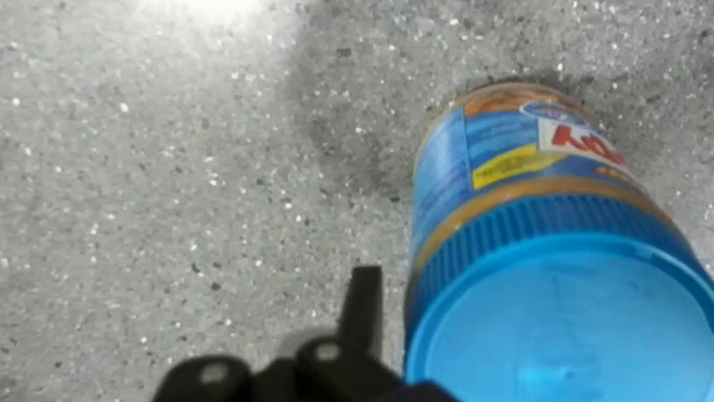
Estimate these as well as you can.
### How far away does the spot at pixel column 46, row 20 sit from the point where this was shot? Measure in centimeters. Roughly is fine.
Looks like 24 cm.

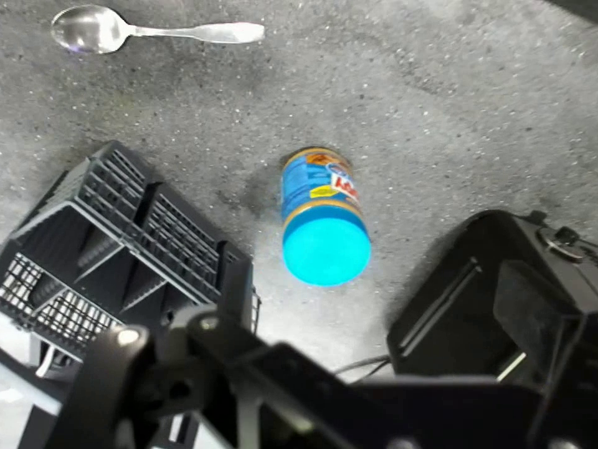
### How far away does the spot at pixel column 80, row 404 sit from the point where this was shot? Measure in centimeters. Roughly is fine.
Looks like 9 cm.

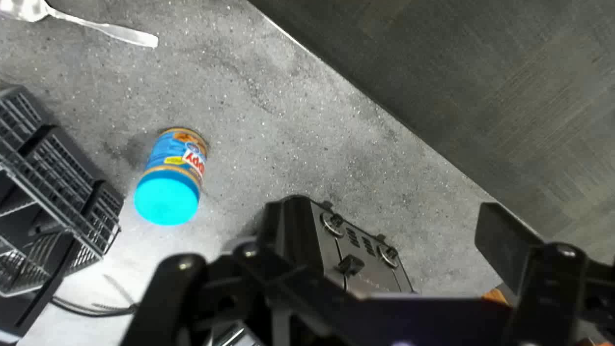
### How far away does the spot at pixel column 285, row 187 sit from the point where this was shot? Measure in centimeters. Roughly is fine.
Looks like 59 cm.

